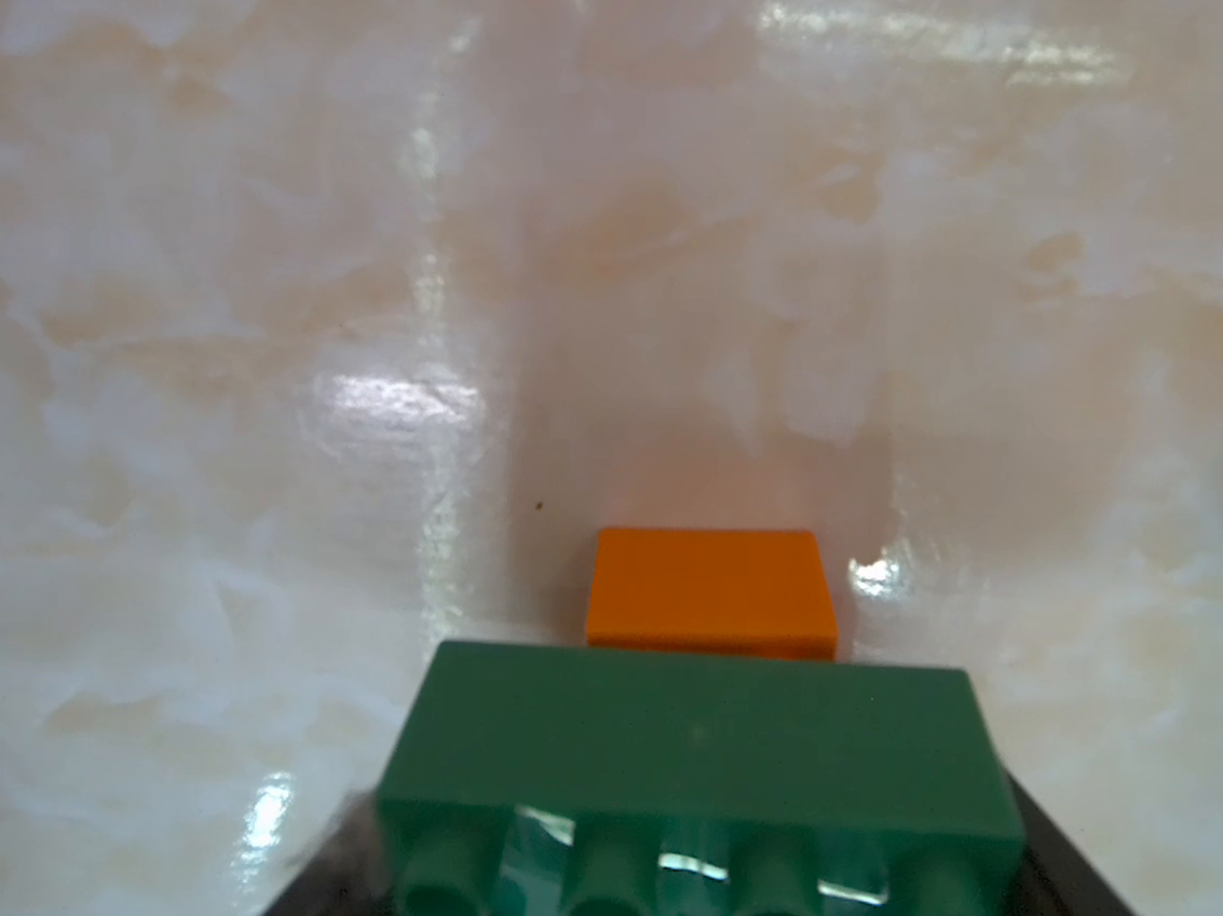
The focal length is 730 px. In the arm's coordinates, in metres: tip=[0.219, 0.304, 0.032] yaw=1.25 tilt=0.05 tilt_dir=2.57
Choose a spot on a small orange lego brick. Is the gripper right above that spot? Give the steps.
Small orange lego brick: at (691, 590)
Where the gripper would land: (685, 793)
Offset right in the image ≈ 0.001 m
Offset up in the image ≈ 0.022 m
Image right, in the arm's axes = (cos(yaw), sin(yaw)) = (cos(1.25), sin(1.25)) = (0.315, 0.949)
Image up, in the arm's axes = (-sin(yaw), cos(yaw)) = (-0.949, 0.315)
Move = offset right * image right + offset up * image up = 0.001 * (0.315, 0.949) + 0.022 * (-0.949, 0.315) = (-0.021, 0.008) m
Goal = tip + move = (0.219, 0.304) + (-0.021, 0.008) = (0.198, 0.312) m
Length of the move = sqrt((-0.021)^2 + 0.008^2) = 0.022 m
Lined up (within 0.02 m)? 0.022 >= 0.02, so no
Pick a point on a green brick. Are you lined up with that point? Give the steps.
Green brick: at (762, 815)
Where the gripper would land: (685, 793)
Offset right in the image ≈ 0.007 m
Offset up in the image ≈ 0.024 m, ignoring height (the point only appears below the landing spot because of the viewpoint)
Image right, in the arm's axes = (cos(yaw), sin(yaw)) = (cos(1.25), sin(1.25)) = (0.315, 0.949)
Image up, in the arm's axes = (-sin(yaw), cos(yaw)) = (-0.949, 0.315)
Move = offset right * image right + offset up * image up = 0.007 * (0.315, 0.949) + 0.024 * (-0.949, 0.315) = (-0.021, 0.014) m
Goal = tip + move = (0.219, 0.304) + (-0.021, 0.014) = (0.198, 0.318) m
Length of the move = sqrt((-0.021)^2 + 0.014^2) = 0.025 m
Lined up (within 0.02 m)? 0.025 >= 0.02, so no
